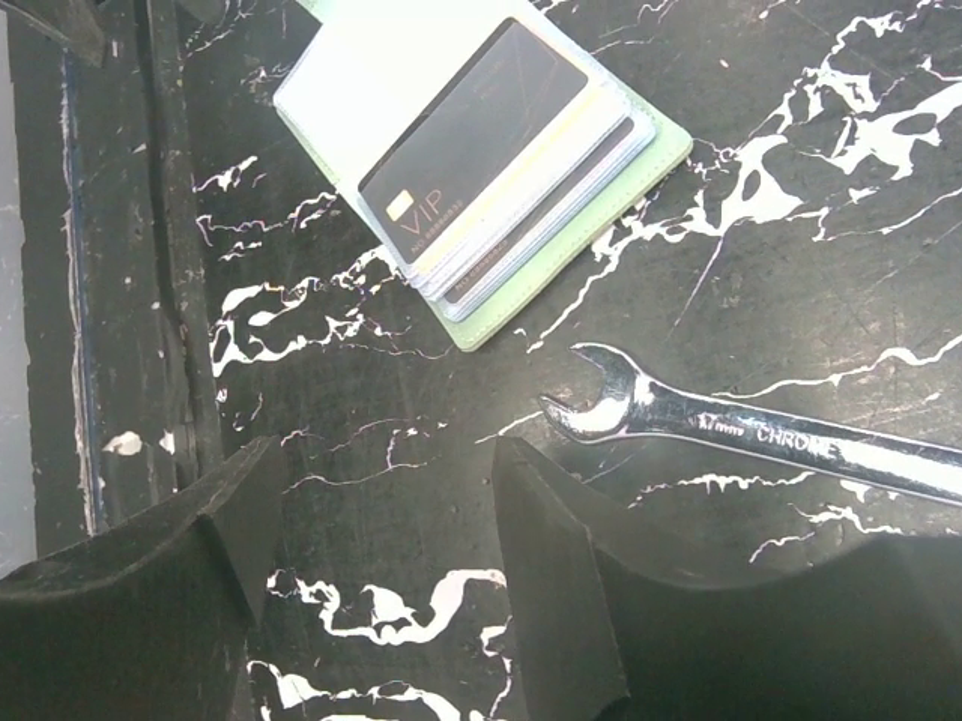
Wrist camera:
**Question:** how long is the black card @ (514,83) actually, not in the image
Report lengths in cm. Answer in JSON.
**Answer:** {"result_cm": 8.4}

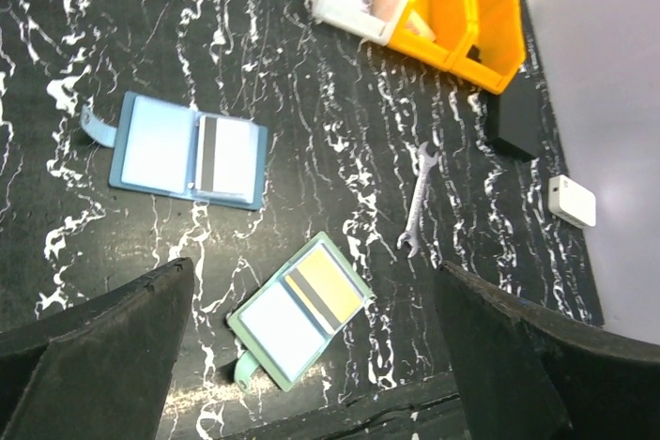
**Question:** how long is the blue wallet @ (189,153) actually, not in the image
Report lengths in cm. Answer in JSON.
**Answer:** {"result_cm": 18.2}

